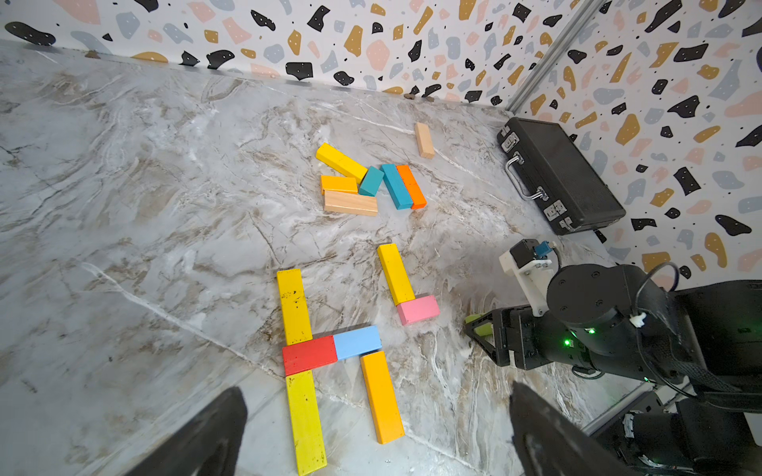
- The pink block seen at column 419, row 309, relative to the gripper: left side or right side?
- Right.
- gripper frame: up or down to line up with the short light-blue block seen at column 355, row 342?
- Down.
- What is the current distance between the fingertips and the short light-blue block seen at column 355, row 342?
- Roughly 25.0 centimetres.
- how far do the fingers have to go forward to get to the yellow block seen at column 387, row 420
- Roughly 12.8 centimetres.
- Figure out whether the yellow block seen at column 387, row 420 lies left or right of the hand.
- Right.
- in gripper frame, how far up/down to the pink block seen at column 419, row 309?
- Down: 16.2 centimetres.
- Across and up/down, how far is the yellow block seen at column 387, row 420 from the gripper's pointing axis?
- Right: 1.3 centimetres, then down: 21.7 centimetres.
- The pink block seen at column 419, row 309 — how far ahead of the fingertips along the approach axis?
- Roughly 24.5 centimetres.
